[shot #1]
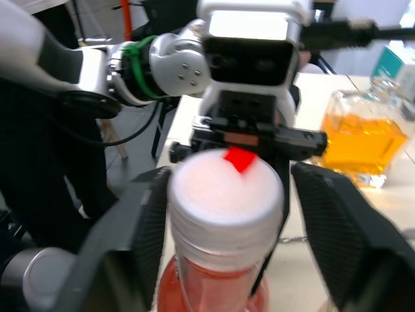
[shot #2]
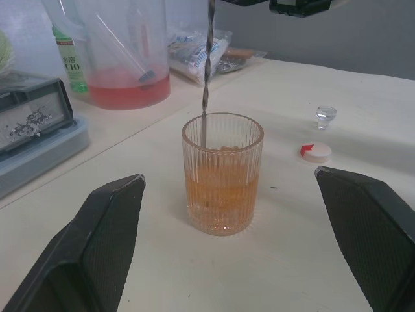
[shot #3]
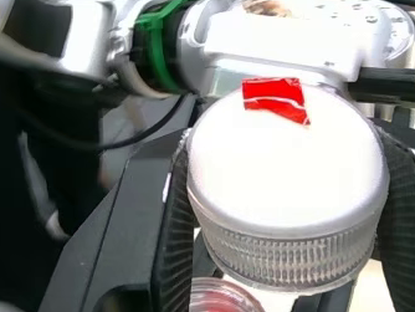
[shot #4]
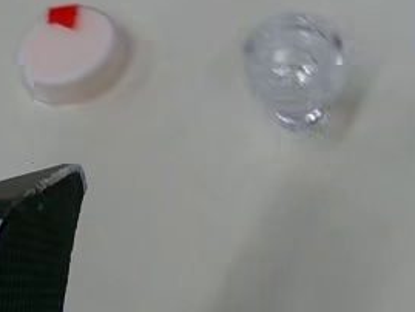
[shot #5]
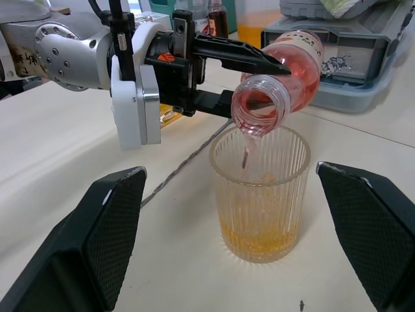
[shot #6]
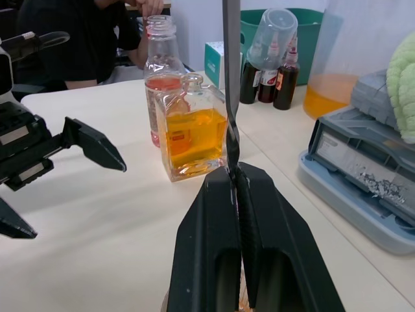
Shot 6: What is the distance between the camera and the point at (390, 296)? 25.3 cm or so.
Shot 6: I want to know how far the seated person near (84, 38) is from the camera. Maybe 89.5 cm.
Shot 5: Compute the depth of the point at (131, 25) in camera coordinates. The camera is 15.6 cm from the point at (131, 25).
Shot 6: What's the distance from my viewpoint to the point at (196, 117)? That's 32.7 cm.
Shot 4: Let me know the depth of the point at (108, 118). Looks like 20.2 cm.
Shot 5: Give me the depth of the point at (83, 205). Somewhere near 6.6 cm.
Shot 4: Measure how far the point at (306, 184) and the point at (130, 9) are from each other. I get 10.2 cm.
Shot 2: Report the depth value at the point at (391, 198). It's 6.8 cm away.
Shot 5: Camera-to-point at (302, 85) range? The point at (302, 85) sits about 20.2 cm away.
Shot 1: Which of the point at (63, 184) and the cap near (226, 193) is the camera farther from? The farther one is the point at (63, 184).
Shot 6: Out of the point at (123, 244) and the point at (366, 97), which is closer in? I'd say the point at (123, 244).
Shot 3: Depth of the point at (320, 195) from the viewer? 7.5 cm from the camera.
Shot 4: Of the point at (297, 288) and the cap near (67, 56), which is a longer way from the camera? The cap near (67, 56), I'd say.
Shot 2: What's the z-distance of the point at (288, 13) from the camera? The point at (288, 13) sits about 19.6 cm away.
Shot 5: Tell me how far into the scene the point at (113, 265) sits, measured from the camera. Looks like 6.9 cm.
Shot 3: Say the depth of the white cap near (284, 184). Its depth is about 7.7 cm.
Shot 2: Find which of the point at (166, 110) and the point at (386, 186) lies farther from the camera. The point at (166, 110), by depth.
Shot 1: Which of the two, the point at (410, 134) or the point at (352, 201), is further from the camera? Looks like the point at (410, 134).
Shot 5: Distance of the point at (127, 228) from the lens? Approximately 8.0 cm.
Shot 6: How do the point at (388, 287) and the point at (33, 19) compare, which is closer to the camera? I'd say the point at (388, 287).
